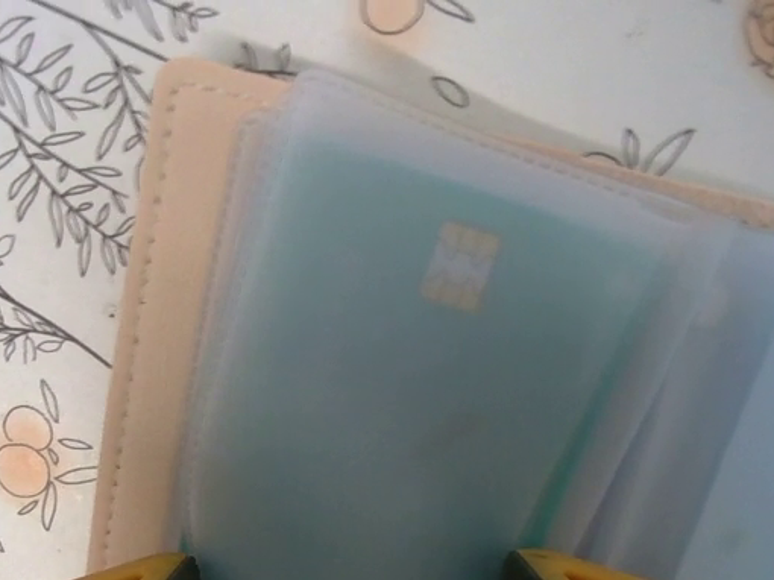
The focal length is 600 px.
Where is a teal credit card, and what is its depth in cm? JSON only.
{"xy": [427, 334], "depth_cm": 8.6}
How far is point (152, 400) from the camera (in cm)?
9.5
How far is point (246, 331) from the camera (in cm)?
8.9
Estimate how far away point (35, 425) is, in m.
0.100
